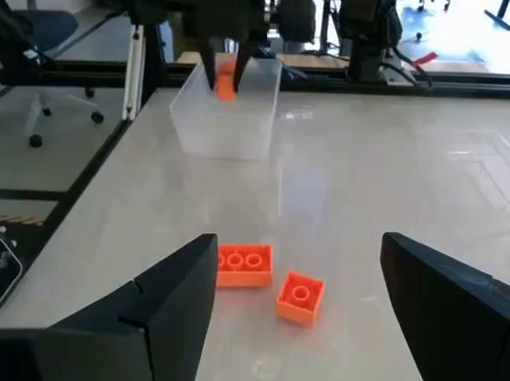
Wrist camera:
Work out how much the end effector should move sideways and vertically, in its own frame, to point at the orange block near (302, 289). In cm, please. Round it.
Right 1 cm / down 12 cm.
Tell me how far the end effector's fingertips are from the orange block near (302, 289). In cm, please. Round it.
About 20 cm.
